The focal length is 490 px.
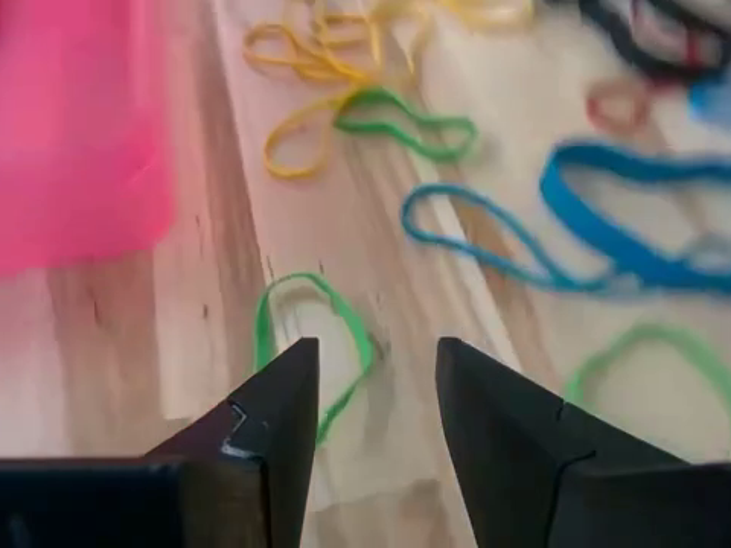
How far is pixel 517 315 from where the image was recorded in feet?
0.659

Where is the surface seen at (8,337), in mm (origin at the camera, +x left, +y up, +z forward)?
(140, -25, 185)

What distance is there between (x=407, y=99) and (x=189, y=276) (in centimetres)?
14.5

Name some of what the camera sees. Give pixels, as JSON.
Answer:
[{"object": "green band", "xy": [357, 332]}]

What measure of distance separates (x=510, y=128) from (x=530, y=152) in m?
0.018

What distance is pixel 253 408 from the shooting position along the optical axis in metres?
0.071

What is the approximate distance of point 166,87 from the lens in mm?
257

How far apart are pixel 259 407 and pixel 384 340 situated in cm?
12.4

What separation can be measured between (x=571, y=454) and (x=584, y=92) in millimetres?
257

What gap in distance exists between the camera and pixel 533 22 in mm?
298

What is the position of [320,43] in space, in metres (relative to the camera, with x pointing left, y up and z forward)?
(0.026, 0.131, 0.280)

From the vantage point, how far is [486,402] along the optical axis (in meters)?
0.079

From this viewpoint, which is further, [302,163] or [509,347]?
[302,163]

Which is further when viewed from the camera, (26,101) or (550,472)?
(26,101)

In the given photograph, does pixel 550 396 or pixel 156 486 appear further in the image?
pixel 550 396

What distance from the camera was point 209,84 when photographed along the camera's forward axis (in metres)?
0.260

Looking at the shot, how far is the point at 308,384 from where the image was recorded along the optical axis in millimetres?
84

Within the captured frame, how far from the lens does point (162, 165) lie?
231mm
